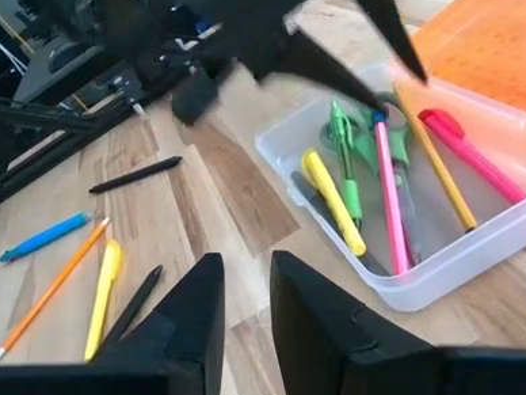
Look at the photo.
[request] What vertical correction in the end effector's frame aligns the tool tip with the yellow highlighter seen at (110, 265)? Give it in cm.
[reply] 15.4 down
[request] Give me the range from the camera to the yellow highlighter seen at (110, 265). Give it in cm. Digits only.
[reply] 41.7
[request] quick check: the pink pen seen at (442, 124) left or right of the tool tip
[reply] right
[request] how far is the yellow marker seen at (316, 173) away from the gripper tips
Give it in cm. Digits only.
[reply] 25.0
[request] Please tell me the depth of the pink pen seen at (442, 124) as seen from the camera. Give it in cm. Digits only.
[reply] 31.1
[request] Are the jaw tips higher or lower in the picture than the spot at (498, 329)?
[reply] higher
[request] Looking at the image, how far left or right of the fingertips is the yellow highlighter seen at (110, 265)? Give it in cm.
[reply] 9.8 left
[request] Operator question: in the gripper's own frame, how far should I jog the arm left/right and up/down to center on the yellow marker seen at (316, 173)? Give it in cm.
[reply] 7.9 right, 5.0 down
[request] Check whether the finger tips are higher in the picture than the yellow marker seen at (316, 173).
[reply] no
